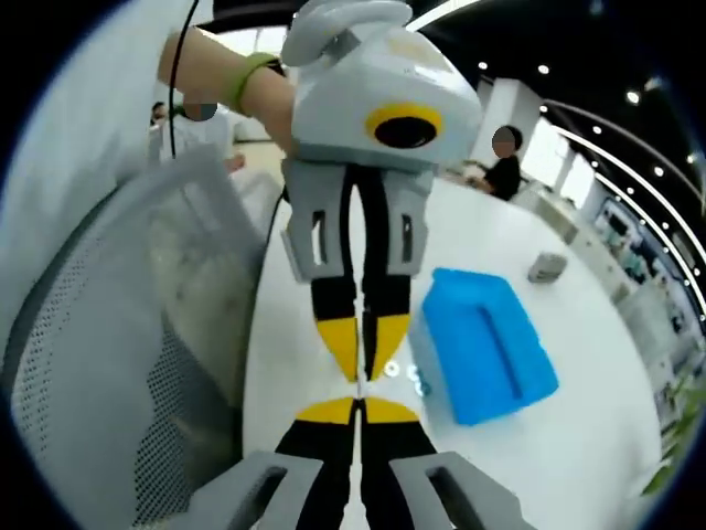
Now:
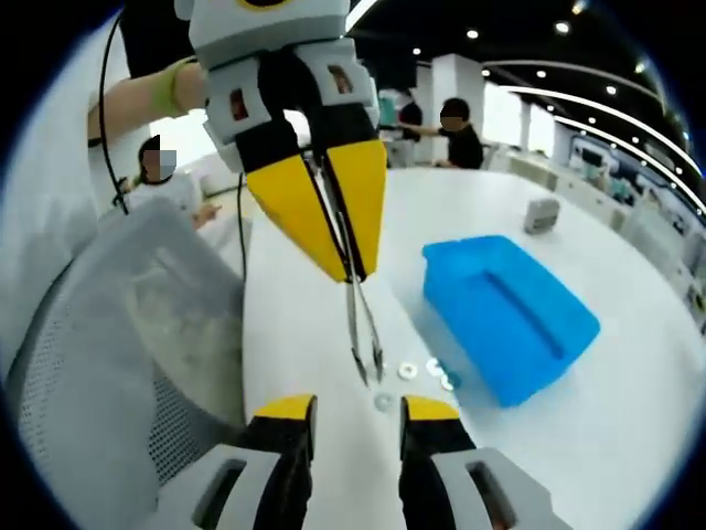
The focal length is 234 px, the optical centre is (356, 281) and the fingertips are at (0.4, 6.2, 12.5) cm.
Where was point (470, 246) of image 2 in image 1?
[474, 280]
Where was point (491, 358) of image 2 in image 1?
[461, 380]
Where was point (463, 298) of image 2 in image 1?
[454, 323]
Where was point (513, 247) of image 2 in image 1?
[510, 293]
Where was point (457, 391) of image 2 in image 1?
[426, 398]
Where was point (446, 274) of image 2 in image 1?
[446, 298]
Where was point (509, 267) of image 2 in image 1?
[500, 308]
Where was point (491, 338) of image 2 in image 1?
[466, 364]
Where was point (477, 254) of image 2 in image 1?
[477, 289]
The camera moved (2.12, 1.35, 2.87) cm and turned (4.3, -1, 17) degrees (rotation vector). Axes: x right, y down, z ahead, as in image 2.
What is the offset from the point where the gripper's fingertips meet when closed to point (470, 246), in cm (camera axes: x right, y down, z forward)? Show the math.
Match in image 1: (474, 280)
Lens distortion: small
Corrected for the turn = (474, 280) rotated by (-4.3, 1, -17) degrees = (476, 262)
Shift in y = 262 - 246 = 16 px
Pixels from centre = 262 - 281 = -19 px
Depth = (focal length * move down - pixels from centre * move ahead) / shift = (234 * 1.35 - (-19) * 2.87) / 16 = (315.9 - (-54.53)) / 16 = 370.43 / 16 = 23.2 cm
Right of the camera ≈ 12.5 cm
Down from the camera ≈ -3.8 cm
From the fingertips = (right, down, depth) - fingertips = (12.5, -3.8, 23.2) - (0.4, 6.2, 12.5) = (12.1, -10.0, 10.7) cm
Between the fingers? no
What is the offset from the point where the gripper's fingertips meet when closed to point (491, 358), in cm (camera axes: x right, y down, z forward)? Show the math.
Match in image 1: (461, 380)
Lens distortion: too large to triangulate
Depth ≈ 14.7 cm
Right of the camera ≈ 10.1 cm
Down from the camera ≈ 5.7 cm
From the fingertips = (right, down, depth) - fingertips = (10.1, 5.7, 14.7) - (0.4, 6.2, 12.5) = (9.7, -0.5, 2.2) cm
Between the fingers? no
